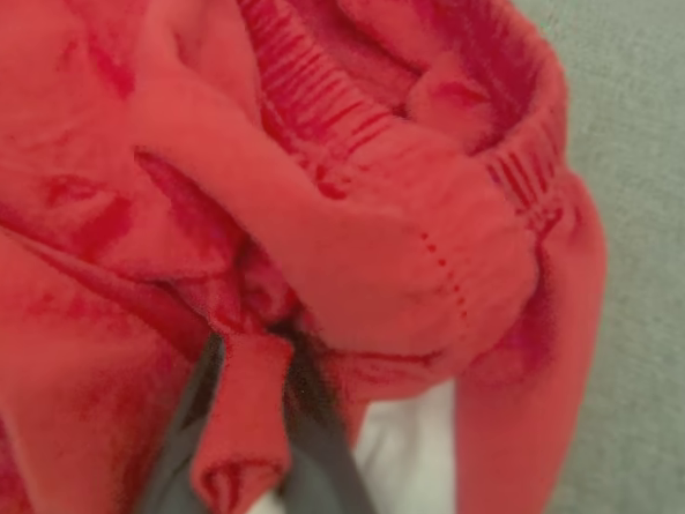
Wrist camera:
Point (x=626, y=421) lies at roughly 10.3 cm from the camera.
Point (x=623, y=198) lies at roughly 13.3 cm from the camera.
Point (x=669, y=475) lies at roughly 9.9 cm from the camera.
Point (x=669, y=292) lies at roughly 12.1 cm from the camera.
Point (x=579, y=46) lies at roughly 16.5 cm from the camera.
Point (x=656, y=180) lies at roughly 13.9 cm from the camera.
